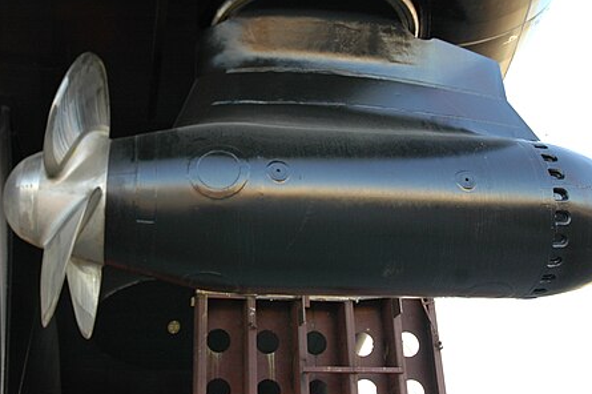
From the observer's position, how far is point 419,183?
3.78 metres

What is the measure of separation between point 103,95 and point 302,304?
8.14ft

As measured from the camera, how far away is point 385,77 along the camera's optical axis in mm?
4372

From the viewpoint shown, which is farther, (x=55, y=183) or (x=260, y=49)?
(x=260, y=49)

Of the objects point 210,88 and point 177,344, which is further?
point 177,344

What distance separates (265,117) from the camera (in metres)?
4.02

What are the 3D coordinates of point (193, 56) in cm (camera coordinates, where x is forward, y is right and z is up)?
(479, -57, 79)

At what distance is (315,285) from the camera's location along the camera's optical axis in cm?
384

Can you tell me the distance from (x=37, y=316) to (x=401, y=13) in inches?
135

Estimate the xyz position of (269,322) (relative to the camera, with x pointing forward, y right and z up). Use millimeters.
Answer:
(6095, -189, -893)

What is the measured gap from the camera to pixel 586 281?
13.7ft

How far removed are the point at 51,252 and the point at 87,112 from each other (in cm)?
65

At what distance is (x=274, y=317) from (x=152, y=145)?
8.71 ft

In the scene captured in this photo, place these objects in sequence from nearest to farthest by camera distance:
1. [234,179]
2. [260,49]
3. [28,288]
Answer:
[234,179]
[260,49]
[28,288]

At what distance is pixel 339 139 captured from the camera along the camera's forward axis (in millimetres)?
3858

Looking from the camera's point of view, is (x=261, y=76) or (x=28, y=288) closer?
(x=261, y=76)

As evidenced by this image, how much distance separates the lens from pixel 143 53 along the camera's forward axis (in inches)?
190

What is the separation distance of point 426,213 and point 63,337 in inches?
156

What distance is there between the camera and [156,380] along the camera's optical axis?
713 centimetres

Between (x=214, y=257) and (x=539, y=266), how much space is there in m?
1.49

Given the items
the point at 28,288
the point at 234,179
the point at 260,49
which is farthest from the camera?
the point at 28,288

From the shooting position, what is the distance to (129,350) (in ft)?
22.8

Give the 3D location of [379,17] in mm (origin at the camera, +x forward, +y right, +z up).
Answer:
(4490, 439, 937)
